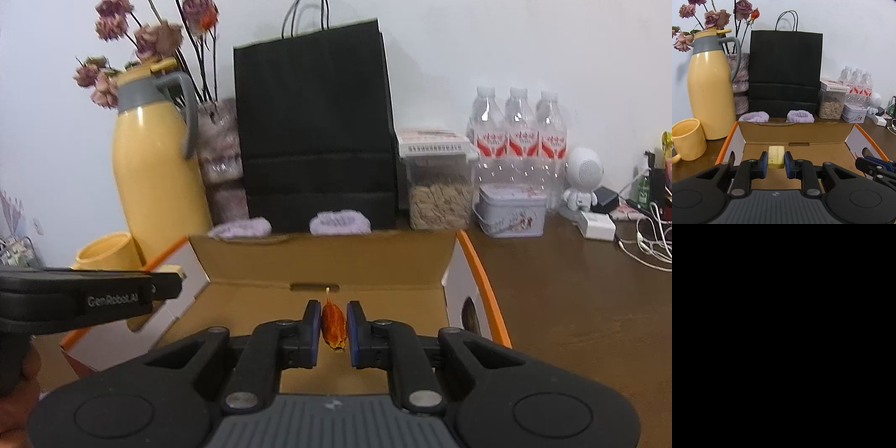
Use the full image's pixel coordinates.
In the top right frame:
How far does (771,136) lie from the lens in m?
0.326

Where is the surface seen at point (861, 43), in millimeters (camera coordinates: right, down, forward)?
(382, -341, 476)

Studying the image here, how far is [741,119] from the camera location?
35.8cm

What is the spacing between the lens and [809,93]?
46.2 centimetres

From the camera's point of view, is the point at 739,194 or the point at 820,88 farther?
the point at 820,88

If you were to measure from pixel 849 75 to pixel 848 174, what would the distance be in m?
0.547

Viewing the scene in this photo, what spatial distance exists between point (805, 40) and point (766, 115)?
0.289 meters

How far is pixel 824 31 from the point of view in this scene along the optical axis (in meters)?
0.462

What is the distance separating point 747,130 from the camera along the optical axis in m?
0.311

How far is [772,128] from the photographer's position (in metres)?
0.316

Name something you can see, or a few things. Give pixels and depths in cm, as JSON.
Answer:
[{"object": "yellow thermos jug", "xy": [710, 92], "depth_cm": 28.5}, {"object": "open cardboard box", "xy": [793, 133], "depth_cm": 32.8}, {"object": "black paper bag", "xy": [784, 72], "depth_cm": 43.6}, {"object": "pale yellow rectangular block", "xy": [776, 156], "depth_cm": 13.5}, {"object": "seed jar", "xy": [831, 103], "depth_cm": 47.3}, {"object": "yellow mug", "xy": [686, 139], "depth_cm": 22.2}]

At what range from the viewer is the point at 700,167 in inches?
9.15

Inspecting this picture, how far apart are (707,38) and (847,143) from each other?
0.488 metres

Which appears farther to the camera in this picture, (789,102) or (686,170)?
(789,102)

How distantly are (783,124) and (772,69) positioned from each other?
21.8cm

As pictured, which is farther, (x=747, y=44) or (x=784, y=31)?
(x=747, y=44)

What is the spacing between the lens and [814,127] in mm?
325

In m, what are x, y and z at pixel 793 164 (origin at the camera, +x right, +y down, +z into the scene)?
(0.009, 0.045, 0.106)
